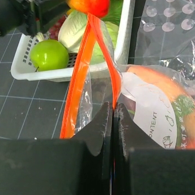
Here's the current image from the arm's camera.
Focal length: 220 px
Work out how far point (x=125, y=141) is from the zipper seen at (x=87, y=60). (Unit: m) 0.123m
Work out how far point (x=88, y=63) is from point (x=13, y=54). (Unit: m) 0.571m
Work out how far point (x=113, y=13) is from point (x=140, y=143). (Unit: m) 0.384m
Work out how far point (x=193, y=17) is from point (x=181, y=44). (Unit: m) 0.065m
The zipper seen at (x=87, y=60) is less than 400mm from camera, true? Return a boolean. true
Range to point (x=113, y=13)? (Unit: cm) 42.2cm
